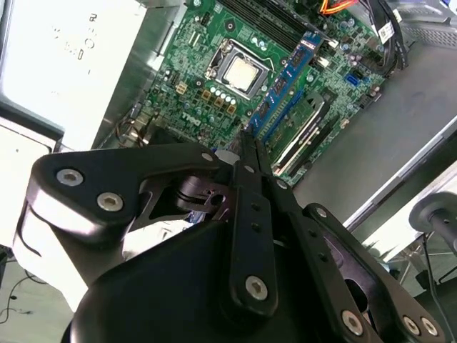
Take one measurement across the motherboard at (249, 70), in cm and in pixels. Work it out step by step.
Physical span ≈ 24.7 cm
Edge pixels: (171, 40), (355, 112)
Apparent span = sqrt((355 - 171)^2 + (112 - 40)^2) = 198 px
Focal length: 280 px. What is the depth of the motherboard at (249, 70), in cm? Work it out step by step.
Depth = focal length * physical span / apparent span = 280 * 24.7 / 198 = 34.9 cm
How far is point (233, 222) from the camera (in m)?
0.085
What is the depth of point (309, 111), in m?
0.304
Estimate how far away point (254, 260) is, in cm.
7.3
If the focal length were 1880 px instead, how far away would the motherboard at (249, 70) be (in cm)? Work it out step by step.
Depth = focal length * physical span / apparent span = 1880 * 24.7 / 198 = 234.5 cm
